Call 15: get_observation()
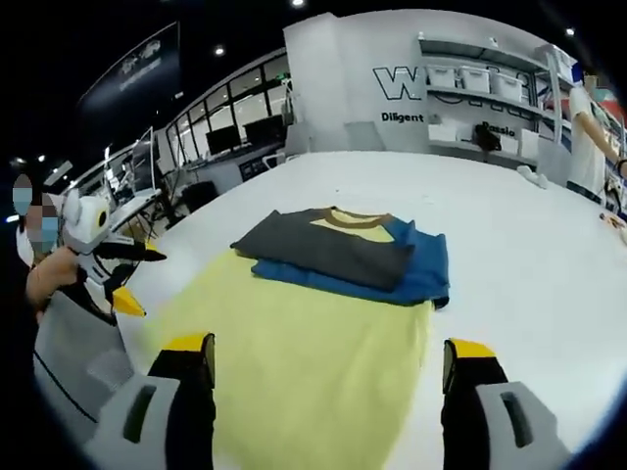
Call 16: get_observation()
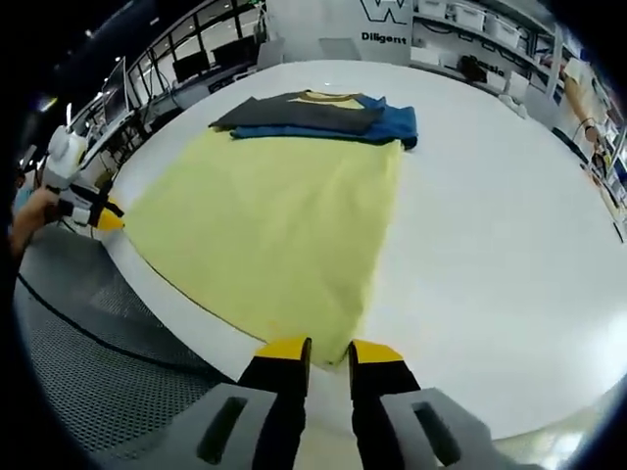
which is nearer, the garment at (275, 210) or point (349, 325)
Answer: point (349, 325)
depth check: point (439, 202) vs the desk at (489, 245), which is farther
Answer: point (439, 202)
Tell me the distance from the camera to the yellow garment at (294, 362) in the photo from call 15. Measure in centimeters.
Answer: 18.0
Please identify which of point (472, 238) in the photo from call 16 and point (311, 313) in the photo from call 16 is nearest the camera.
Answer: point (311, 313) in the photo from call 16
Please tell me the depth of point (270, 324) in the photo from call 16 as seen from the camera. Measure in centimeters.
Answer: 12.7
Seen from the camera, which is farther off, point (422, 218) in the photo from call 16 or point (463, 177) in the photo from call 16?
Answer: point (463, 177) in the photo from call 16
